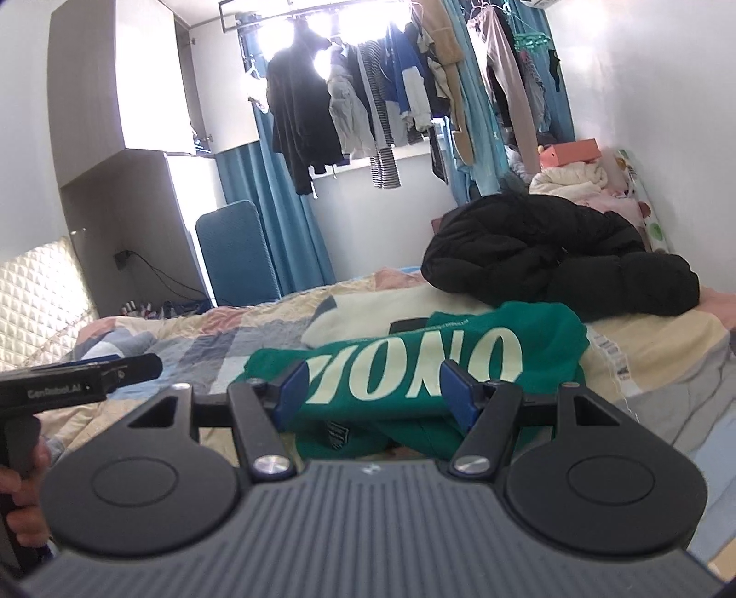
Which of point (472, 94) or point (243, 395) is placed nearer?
point (243, 395)

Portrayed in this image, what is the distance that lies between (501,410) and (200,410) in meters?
0.080

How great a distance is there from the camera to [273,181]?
2367mm

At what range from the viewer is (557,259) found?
63.7 cm

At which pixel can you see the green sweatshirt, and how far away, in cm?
[414,368], 39.7 cm

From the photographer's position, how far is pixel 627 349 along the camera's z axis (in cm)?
41.2

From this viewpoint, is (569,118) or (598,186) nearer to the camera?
(598,186)

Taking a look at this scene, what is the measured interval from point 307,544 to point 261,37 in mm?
2638

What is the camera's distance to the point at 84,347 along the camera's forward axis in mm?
834

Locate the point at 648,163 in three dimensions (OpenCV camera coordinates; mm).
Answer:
(1592, -731, 1407)

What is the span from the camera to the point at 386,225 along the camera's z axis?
108.47 inches

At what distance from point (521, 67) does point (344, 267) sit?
78.55 inches

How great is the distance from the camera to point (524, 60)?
54.11 inches

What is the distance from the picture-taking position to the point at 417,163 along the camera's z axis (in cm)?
262.5

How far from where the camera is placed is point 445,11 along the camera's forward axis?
50.15 inches

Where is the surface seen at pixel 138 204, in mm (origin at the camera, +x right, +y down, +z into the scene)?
(-1243, -447, 1451)

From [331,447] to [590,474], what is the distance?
42.4 cm
